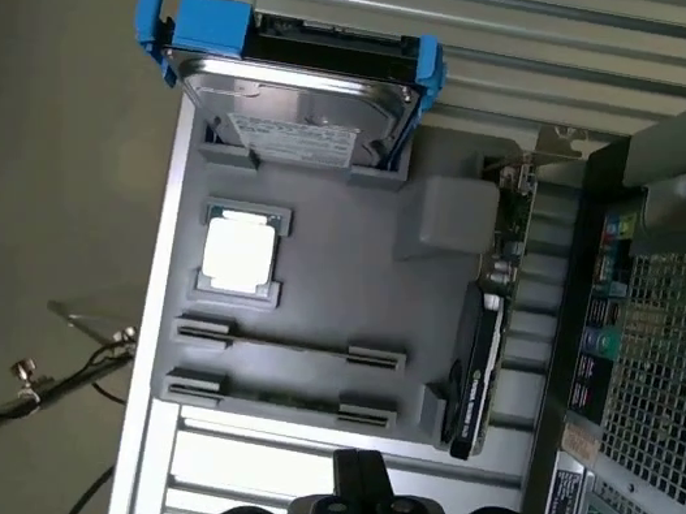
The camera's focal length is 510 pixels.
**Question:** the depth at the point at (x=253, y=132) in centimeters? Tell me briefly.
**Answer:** It's roughly 26.4 cm from the lens.

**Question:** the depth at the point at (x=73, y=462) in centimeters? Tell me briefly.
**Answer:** It's roughly 114.5 cm from the lens.

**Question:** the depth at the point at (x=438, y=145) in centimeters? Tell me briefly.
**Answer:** It's roughly 34.0 cm from the lens.

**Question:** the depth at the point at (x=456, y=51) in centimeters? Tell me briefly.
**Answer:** It's roughly 35.5 cm from the lens.

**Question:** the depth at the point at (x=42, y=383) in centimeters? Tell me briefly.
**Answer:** It's roughly 51.8 cm from the lens.

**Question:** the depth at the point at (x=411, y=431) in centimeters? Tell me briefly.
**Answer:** It's roughly 33.2 cm from the lens.

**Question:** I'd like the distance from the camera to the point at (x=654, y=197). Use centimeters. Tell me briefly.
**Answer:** Somewhere near 28.8 cm.

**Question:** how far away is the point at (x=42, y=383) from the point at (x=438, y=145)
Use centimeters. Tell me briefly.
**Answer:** Approximately 46.6 cm.

